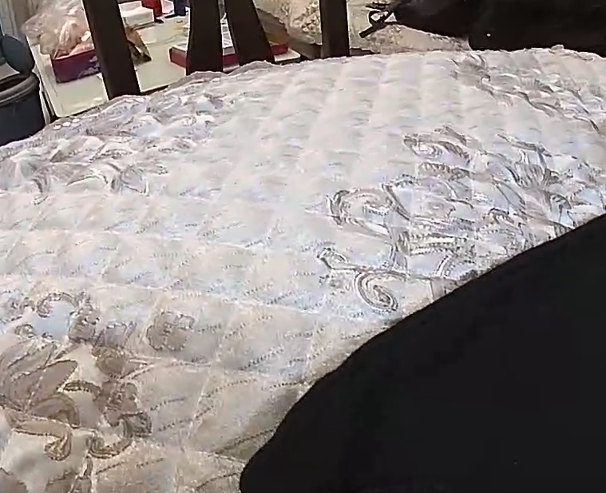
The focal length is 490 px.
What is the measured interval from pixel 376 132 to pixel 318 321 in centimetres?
14.4

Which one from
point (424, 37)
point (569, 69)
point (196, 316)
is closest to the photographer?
point (196, 316)

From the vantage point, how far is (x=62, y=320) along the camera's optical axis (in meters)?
0.159

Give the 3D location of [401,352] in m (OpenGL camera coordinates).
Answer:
(0.028, -0.030, -0.136)

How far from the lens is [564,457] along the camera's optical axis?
4.09 inches

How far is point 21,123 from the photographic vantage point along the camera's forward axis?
157.2 cm

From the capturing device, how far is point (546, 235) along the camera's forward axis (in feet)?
0.679

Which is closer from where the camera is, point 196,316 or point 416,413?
point 416,413

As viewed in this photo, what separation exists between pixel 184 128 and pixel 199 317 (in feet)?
0.469

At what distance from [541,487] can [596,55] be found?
1.678 ft

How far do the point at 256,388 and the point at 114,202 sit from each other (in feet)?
0.393

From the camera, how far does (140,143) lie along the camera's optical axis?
0.254 meters

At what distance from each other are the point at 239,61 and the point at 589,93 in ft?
1.513

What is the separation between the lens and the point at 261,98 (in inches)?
11.66

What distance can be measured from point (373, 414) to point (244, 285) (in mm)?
72

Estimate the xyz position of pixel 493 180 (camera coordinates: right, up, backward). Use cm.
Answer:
(9.6, 3.8, -23.8)

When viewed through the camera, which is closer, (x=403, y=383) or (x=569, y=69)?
(x=403, y=383)

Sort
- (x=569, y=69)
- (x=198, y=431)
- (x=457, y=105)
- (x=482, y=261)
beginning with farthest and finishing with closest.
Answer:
(x=569, y=69) > (x=457, y=105) > (x=482, y=261) > (x=198, y=431)

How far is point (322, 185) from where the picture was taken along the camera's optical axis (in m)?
0.222

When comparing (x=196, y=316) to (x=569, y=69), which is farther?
(x=569, y=69)

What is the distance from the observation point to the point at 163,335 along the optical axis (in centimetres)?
15.5

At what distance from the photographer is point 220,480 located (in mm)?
117

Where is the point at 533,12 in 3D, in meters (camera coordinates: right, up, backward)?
(0.598, 0.669, -1.106)
